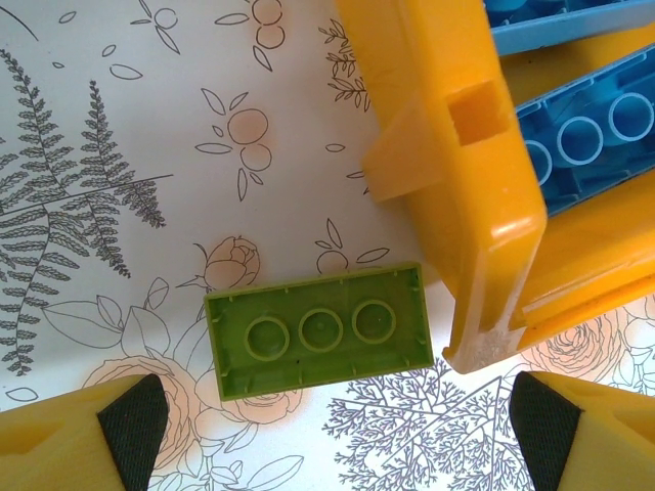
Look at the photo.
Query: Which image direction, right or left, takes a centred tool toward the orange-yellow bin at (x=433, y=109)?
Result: right
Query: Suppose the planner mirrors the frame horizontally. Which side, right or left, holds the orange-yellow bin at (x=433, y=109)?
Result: left
